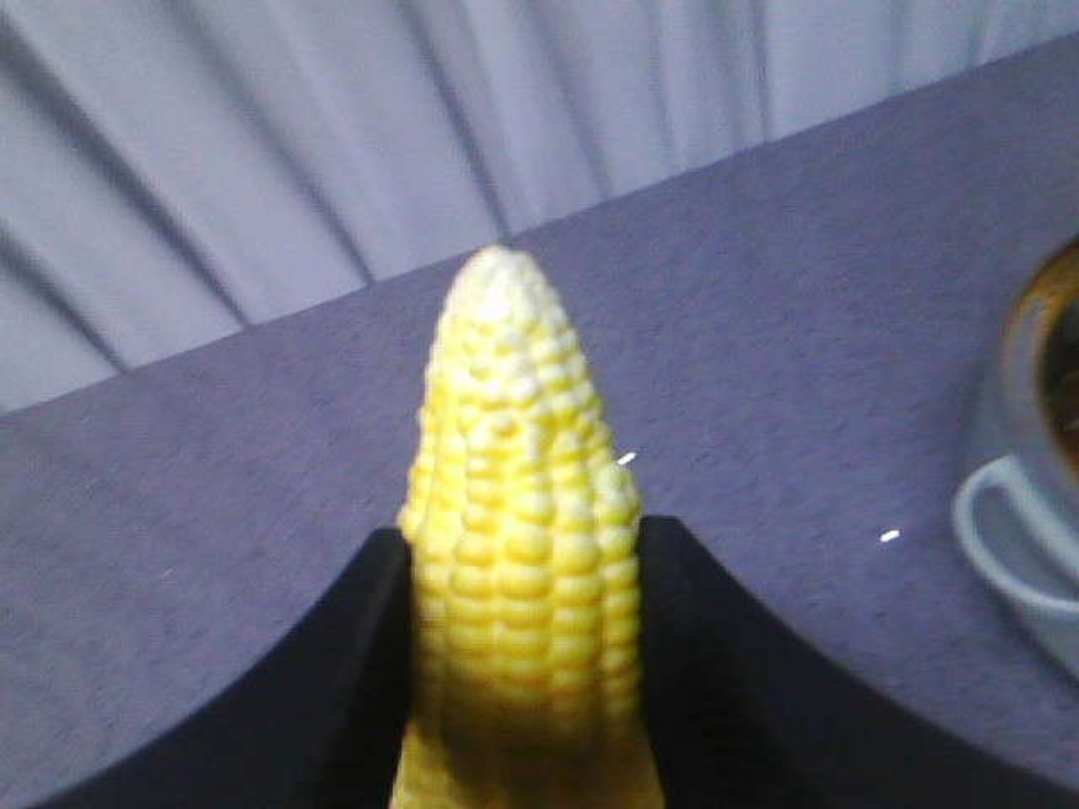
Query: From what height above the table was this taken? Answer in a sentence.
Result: The camera is 46.7 centimeters above the table.
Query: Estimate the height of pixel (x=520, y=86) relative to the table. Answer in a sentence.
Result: Pixel (x=520, y=86) is 13.7 centimeters above the table.
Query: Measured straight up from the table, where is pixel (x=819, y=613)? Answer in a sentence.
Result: Measured up from the table, pixel (x=819, y=613) is at 0.0 centimeters.
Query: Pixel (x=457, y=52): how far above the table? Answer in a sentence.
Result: Pixel (x=457, y=52) is 16.5 centimeters above the table.
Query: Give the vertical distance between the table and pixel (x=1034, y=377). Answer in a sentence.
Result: Relative to the table, the height of pixel (x=1034, y=377) is 13.1 centimeters.
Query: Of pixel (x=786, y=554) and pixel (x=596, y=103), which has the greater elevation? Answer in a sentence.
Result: Of pixel (x=786, y=554) and pixel (x=596, y=103), pixel (x=596, y=103) is higher.
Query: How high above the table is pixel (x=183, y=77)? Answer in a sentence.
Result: Relative to the table, the height of pixel (x=183, y=77) is 22.3 centimeters.
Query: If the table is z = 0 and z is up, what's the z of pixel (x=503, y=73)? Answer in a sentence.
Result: Relative to the table, the height of pixel (x=503, y=73) is 15.0 centimeters.
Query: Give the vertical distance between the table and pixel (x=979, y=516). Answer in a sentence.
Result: Relative to the table, the height of pixel (x=979, y=516) is 11.0 centimeters.
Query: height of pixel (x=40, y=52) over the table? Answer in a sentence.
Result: Measured up from the table, pixel (x=40, y=52) is at 27.0 centimeters.
